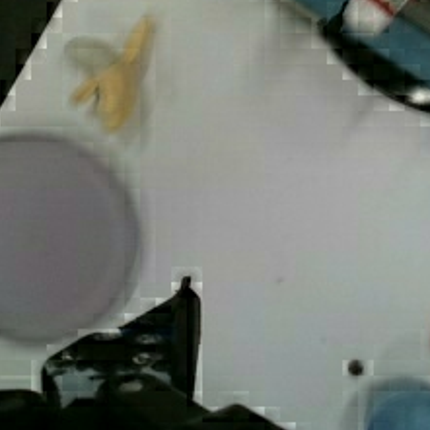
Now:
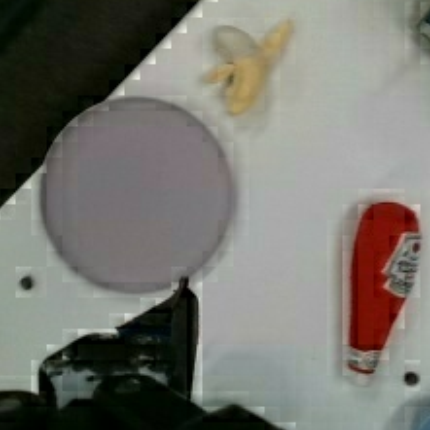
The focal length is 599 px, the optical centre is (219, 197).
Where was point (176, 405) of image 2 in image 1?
on the gripper
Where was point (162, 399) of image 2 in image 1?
on the gripper
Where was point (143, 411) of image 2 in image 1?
on the gripper
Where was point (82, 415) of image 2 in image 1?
on the gripper
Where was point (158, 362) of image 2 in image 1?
on the gripper
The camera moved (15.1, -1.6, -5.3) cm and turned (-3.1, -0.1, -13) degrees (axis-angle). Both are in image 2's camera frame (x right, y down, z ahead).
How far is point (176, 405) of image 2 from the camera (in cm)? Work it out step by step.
In image 1: it moves with the camera, so can't triangulate
Estimated depth ≈ 9.6 cm
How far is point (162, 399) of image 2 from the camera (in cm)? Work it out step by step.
In image 1: it moves with the camera, so can't triangulate
Estimated depth ≈ 9.8 cm
